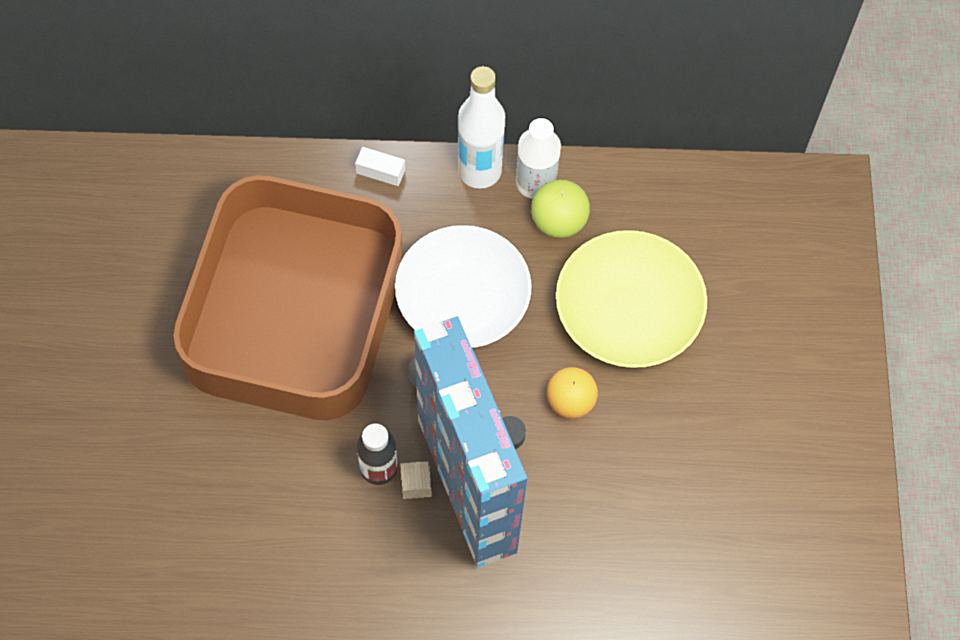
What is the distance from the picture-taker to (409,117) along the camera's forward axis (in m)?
2.723

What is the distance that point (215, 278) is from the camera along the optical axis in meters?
2.196

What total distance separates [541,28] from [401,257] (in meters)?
0.502

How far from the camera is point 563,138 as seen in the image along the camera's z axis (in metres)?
2.772

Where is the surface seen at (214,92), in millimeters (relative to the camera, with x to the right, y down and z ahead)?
(-427, -366, 2667)

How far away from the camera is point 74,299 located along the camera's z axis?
218.3 centimetres

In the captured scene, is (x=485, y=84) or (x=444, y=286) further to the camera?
(x=444, y=286)

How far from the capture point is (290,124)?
2.752m

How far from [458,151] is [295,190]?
0.738ft

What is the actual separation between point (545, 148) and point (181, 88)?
76.9 centimetres

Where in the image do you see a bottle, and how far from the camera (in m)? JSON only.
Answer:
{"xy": [377, 455], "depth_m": 2.003}

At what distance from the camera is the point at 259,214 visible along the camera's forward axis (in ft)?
7.339

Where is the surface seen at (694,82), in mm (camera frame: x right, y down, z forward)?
(338, -374, 2608)

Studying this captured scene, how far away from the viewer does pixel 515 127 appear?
2744mm

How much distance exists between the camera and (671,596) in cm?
203.1

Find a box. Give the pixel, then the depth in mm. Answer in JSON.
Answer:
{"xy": [469, 441], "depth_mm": 1809}

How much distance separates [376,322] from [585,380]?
273 mm
